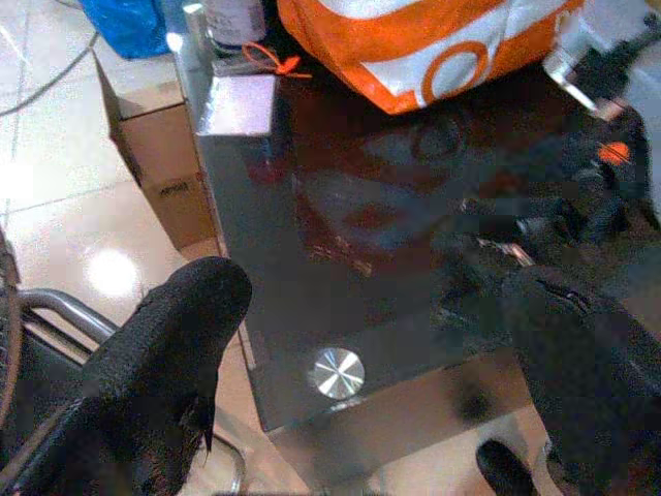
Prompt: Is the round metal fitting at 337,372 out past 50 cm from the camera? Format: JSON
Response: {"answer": false}

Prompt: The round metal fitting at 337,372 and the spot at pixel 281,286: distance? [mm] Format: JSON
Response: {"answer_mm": 68}

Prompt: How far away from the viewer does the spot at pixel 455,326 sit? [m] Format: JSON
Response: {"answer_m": 0.255}

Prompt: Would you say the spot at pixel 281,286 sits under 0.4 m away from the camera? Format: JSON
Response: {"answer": true}

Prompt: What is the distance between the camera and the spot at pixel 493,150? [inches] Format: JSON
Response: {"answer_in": 13.0}

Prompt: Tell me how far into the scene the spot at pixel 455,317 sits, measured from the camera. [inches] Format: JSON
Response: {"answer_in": 10.1}

